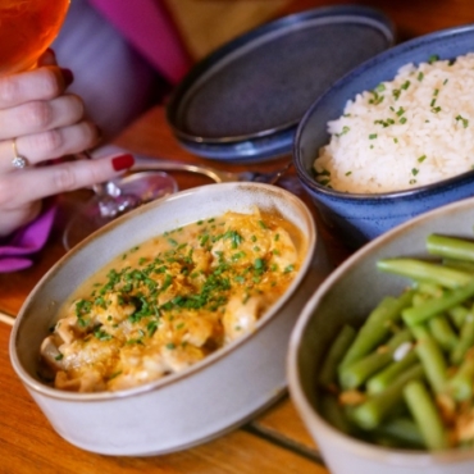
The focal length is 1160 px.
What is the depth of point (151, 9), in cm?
100.2
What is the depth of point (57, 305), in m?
0.648
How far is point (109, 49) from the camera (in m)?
1.004
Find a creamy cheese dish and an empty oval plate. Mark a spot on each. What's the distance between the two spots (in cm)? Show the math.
Creamy cheese dish: at (172, 301), depth: about 59.4 cm
Empty oval plate: at (272, 82), depth: about 84.1 cm
Offset across the image: about 15.1 cm
Depth offset = 84.1 - 59.4 = 24.7 cm
Straight-line distance = sqrt(offset across the image^2 + depth offset^2) = sqrt(15.1^2 + 24.7^2) = 28.9 cm
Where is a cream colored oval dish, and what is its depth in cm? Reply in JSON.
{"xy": [187, 388], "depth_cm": 52.7}
